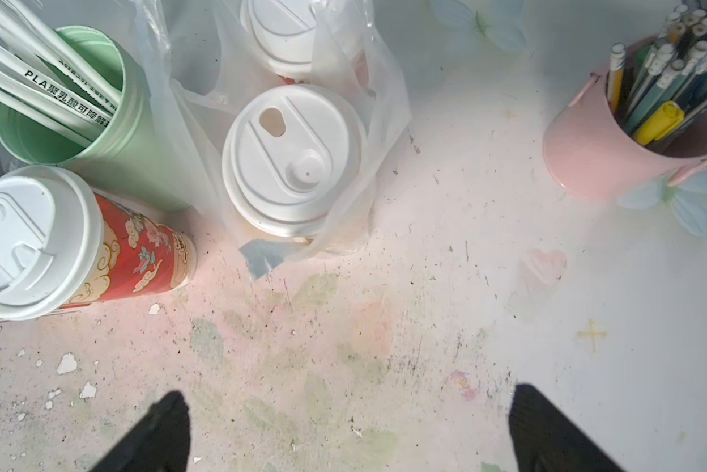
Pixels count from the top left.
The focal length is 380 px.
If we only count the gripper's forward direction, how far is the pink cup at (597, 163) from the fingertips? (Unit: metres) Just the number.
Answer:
0.232
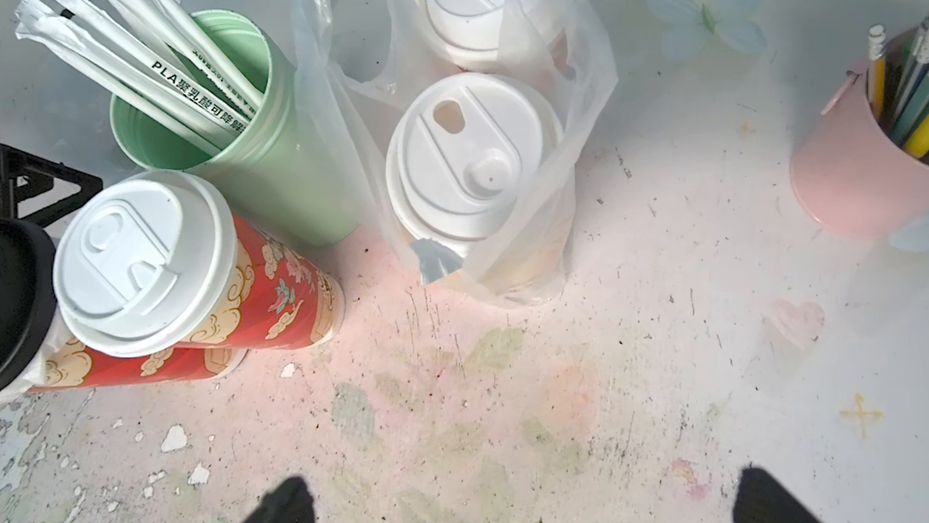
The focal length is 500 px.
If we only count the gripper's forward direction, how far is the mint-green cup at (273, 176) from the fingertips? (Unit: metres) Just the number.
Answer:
0.237
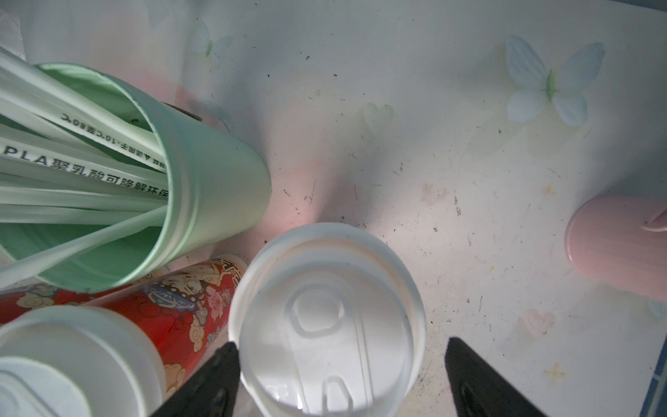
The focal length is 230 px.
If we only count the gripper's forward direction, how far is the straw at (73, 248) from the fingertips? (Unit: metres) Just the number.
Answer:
0.043
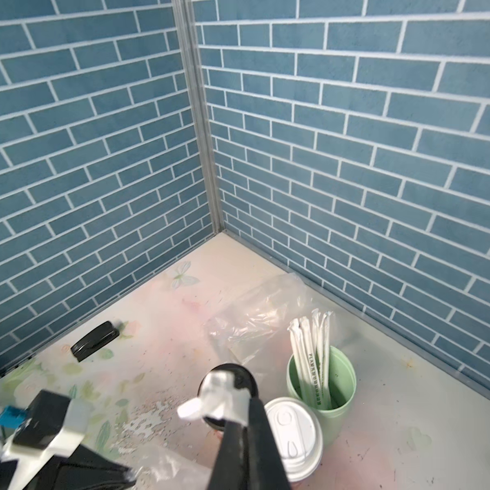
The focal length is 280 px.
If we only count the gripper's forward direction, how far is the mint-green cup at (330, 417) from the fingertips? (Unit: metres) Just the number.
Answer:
0.198
